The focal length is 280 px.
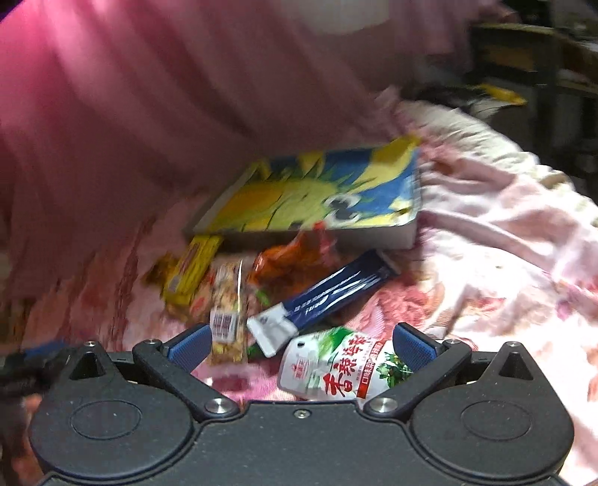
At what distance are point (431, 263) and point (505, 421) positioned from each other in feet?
0.99

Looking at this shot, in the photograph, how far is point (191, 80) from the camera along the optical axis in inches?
21.71

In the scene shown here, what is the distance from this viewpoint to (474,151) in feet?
1.23

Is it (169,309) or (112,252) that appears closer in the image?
(169,309)

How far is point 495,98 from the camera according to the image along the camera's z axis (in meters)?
0.46

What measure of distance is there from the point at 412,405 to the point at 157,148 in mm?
717

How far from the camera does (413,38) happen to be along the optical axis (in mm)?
585

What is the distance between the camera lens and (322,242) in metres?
0.33

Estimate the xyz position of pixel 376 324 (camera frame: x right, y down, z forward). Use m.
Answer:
(0.078, 0.070, 0.281)

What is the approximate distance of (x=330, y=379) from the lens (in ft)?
0.75

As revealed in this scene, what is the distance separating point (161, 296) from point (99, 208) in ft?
1.57

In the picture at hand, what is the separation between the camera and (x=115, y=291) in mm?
423

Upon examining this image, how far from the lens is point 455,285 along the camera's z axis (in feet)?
0.89

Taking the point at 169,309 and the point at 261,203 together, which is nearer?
the point at 169,309

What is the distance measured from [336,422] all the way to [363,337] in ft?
0.71

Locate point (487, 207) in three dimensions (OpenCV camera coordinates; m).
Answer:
(0.267, -0.073, 0.335)

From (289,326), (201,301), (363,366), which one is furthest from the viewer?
(201,301)

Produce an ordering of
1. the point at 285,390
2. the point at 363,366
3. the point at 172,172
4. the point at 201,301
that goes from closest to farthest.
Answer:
1. the point at 363,366
2. the point at 285,390
3. the point at 201,301
4. the point at 172,172

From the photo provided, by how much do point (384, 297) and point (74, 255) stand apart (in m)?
0.72

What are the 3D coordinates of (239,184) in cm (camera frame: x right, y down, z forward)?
(-13.5, -15.8, 57.6)

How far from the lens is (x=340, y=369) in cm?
22.9

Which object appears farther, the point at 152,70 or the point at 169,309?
the point at 152,70

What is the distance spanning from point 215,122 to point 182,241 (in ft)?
1.15
